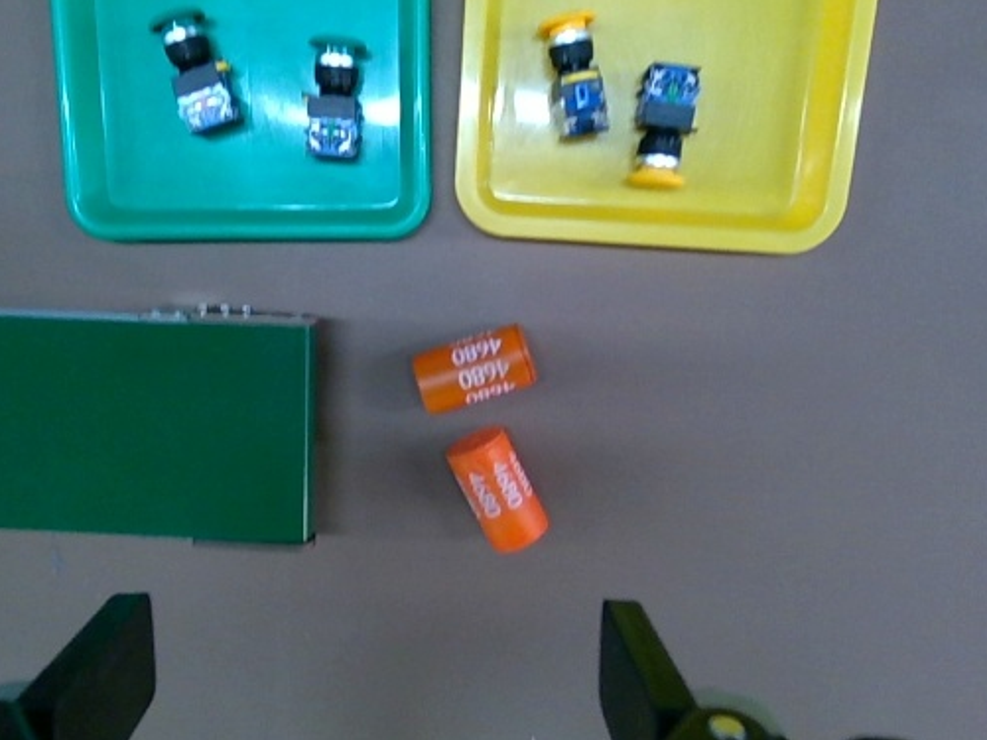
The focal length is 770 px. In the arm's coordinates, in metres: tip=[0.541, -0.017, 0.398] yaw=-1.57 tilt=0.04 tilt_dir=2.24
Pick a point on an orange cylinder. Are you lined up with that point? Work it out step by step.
Orange cylinder: pixel (483, 461)
Where the gripper would land: (431, 349)
Gap right in the image ≈ 0.036 m
Gap up in the image ≈ -0.077 m
Image right, in the arm's axes = (cos(yaw), sin(yaw)) = (cos(-1.57), sin(-1.57)) = (0.001, -1.000)
Image up, in the arm's axes = (-sin(yaw), cos(yaw)) = (1.000, 0.001)
Move = gap right × image right + gap up × image up = 0.036 × (0.001, -1.000) + (-0.077) × (1.000, 0.001) = (-0.077, -0.036) m
Target = tip + move = (0.541, -0.017) + (-0.077, -0.036) = (0.464, -0.053) m
Distance to move = √((-0.077)² + (-0.036)²) = 0.085 m
Lined up (within 0.02 m)? 0.085 ≥ 0.02, so no
